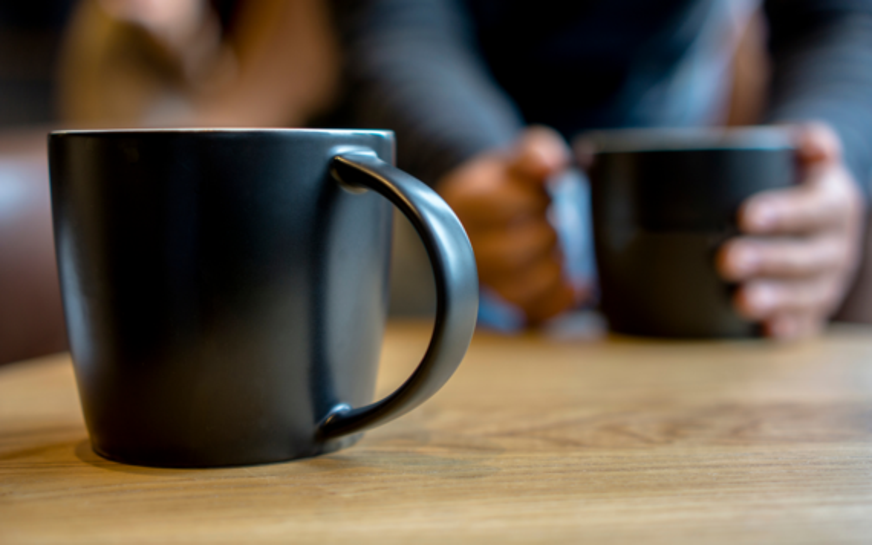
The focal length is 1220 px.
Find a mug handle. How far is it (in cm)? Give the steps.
Pixel: (447, 290)
Edge pixels: (410, 409), (416, 179)
Size in pixels = sqrt((416 - 410)^2 + (409 - 179)^2) = 230 px
True size: about 6.1 cm
Distance from the camera = focal length * true size / size in pixels = 1220 * 6.1 / 230 = 32.4 cm
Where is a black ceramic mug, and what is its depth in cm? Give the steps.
Pixel: (242, 290)
Edge pixels: (61, 277), (475, 302)
Size in pixels = sqrt((475 - 61)^2 + (302 - 277)^2) = 415 px
True size: about 11.4 cm
Distance from the camera = focal length * true size / size in pixels = 1220 * 11.4 / 415 = 33.5 cm
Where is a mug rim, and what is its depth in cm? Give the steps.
Pixel: (221, 130)
Edge pixels: (49, 133), (392, 130)
Size in pixels = sqrt((392 - 49)^2 + (133 - 130)^2) = 343 px
True size: about 9.3 cm
Distance from the camera = focal length * true size / size in pixels = 1220 * 9.3 / 343 = 33.1 cm
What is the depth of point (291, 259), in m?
0.336
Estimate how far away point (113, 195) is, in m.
0.334
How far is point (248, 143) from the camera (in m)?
0.332
